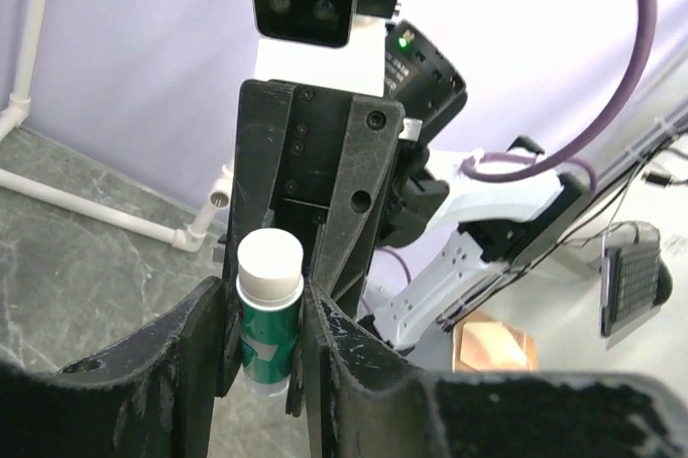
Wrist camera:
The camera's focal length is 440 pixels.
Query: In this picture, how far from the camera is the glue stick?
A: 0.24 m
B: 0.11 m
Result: B
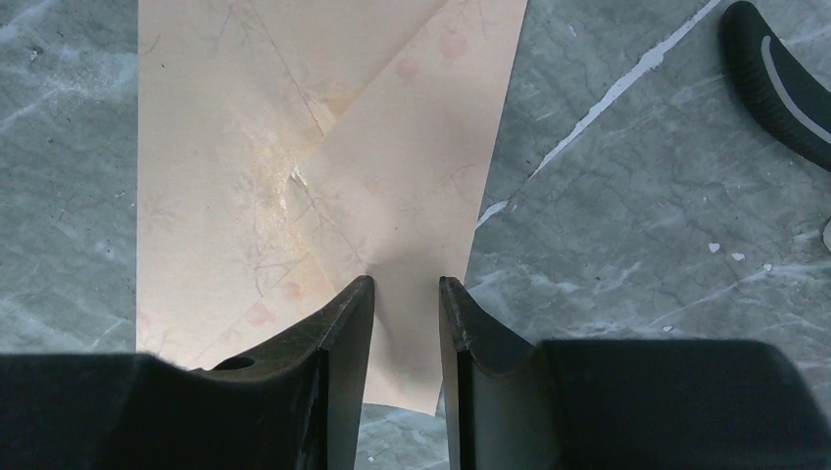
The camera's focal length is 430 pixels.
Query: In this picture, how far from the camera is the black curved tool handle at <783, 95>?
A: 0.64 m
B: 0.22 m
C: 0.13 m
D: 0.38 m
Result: C
